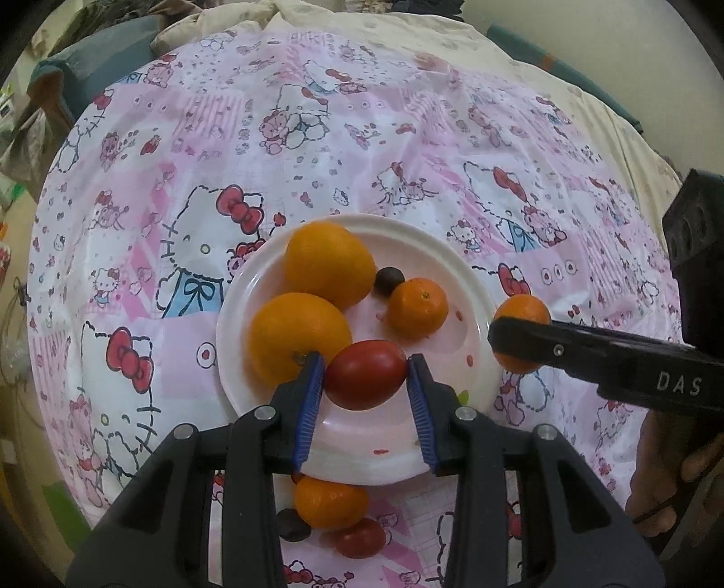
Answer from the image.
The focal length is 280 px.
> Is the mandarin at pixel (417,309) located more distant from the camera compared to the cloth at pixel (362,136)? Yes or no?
no
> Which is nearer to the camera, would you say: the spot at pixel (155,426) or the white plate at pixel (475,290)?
the spot at pixel (155,426)
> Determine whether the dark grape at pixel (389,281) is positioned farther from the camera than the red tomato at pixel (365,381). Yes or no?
yes
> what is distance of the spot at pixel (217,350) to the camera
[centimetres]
15.4 centimetres
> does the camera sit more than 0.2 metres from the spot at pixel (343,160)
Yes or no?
yes
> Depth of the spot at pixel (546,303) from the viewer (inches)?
9.4 inches
